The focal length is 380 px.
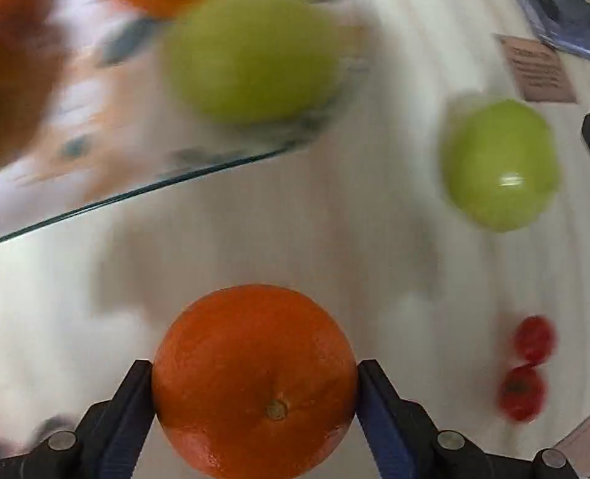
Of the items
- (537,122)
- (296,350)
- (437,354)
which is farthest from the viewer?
(437,354)

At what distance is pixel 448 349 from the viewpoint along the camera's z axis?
16.7 cm

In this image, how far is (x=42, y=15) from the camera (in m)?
0.12

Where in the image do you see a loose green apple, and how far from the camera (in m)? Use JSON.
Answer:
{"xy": [499, 163], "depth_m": 0.133}

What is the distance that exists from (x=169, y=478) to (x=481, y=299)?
0.561 ft

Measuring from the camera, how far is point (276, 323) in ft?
0.31

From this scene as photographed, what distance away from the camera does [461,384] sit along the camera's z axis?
167mm

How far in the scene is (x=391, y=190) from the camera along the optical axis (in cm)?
16.5

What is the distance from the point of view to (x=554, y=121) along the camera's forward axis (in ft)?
0.65

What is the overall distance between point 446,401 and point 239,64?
0.17 metres

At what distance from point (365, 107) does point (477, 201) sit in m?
0.07

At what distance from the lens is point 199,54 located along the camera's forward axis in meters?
0.10

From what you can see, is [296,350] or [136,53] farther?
[136,53]

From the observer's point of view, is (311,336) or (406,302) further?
(406,302)

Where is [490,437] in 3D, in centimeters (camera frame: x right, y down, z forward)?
(11.4, 10.8, 17.1)

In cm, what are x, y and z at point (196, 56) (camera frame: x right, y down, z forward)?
(-2.7, -5.3, 9.6)

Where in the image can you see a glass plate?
(188, 168)

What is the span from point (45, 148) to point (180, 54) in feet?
0.25

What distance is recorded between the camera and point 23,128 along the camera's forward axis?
0.11 m
